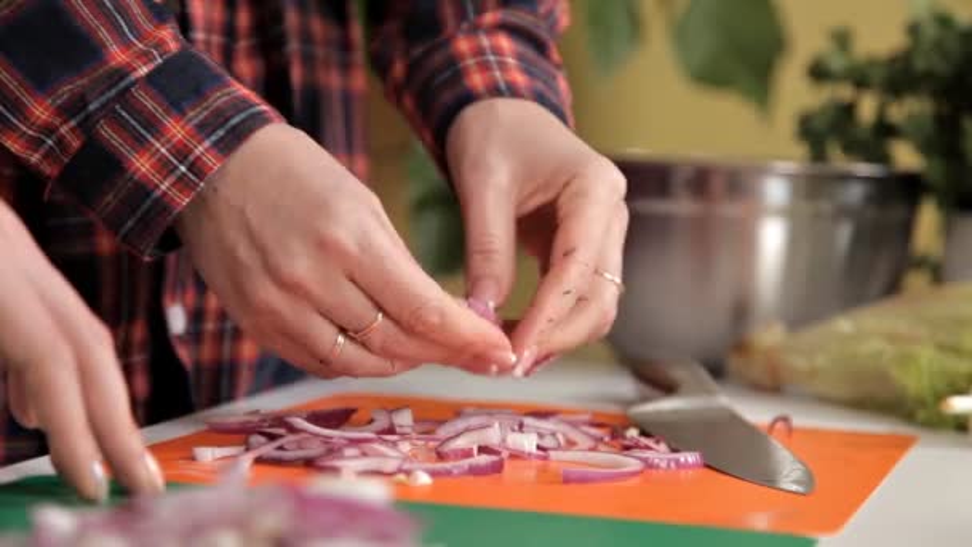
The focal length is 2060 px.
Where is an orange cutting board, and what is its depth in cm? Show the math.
Pixel: (632, 496)
Endpoints: (159, 451), (868, 490)
Apparent size = sqrt((868 - 159)**2 + (490 - 451)**2) = 710 px
True size ~ 33.6 cm
Distance = focal length * true size / apparent size = 2060 * 33.6 / 710 = 97.5 cm
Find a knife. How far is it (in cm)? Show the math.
Pixel: (713, 427)
Endpoints: (629, 363), (809, 493)
Apparent size = sqrt((809 - 629)**2 + (493 - 363)**2) = 222 px
True size ~ 12.2 cm
Distance = focal length * true size / apparent size = 2060 * 12.2 / 222 = 113.2 cm
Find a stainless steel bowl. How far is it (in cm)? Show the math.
Pixel: (753, 250)
Endpoints: (625, 279), (913, 211)
Apparent size = sqrt((913 - 625)**2 + (279 - 211)**2) = 296 px
True size ~ 21.8 cm
Distance = focal length * true size / apparent size = 2060 * 21.8 / 296 = 151.7 cm
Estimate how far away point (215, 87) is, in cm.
104.2
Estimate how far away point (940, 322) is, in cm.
135.9
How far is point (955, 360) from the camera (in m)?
1.264
